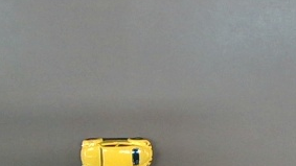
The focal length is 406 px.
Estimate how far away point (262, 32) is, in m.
0.607
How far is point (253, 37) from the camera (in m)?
0.607
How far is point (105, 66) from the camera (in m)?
0.617
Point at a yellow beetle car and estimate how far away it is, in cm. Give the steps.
Location: (117, 155)
Edges: (79, 155), (153, 155)
Span in pixels = 153 - 79 = 74 px
Physical span ~ 10.6 cm
Depth = focal length * physical span / span in pixels = 406 * 10.6 / 74 = 58.2 cm
